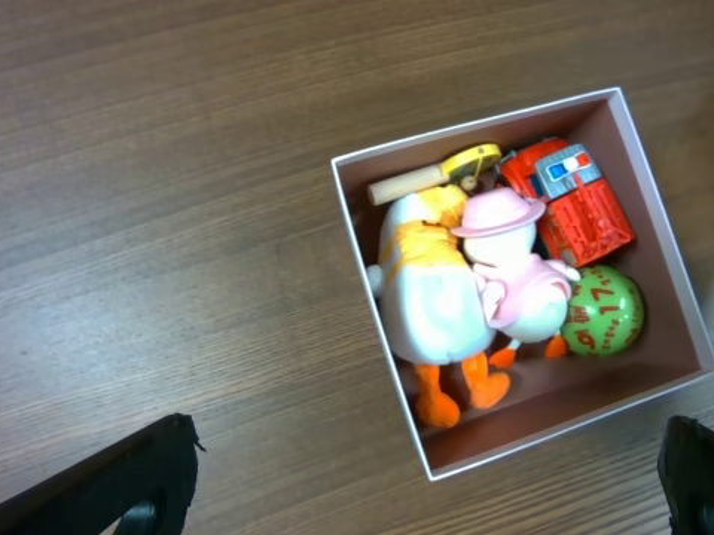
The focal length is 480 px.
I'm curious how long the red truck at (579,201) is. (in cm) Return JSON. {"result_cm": 9.4}
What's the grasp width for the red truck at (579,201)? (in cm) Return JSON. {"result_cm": 4.6}
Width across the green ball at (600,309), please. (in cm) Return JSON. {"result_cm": 5.0}
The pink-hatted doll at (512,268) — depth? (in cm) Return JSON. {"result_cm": 31.4}
